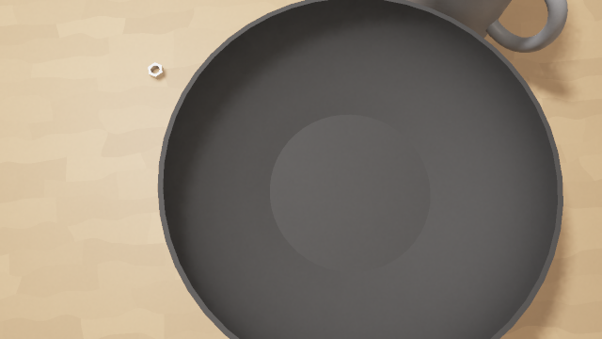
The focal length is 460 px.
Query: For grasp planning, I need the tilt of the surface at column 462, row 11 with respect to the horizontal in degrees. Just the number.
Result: 90
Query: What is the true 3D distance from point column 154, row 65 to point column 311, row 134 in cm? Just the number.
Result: 12
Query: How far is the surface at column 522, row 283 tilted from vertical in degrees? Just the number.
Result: 13
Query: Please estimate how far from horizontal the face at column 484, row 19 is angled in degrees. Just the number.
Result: 90
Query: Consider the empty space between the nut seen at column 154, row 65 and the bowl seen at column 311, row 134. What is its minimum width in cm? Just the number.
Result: 6
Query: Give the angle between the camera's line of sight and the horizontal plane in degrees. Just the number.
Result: 76
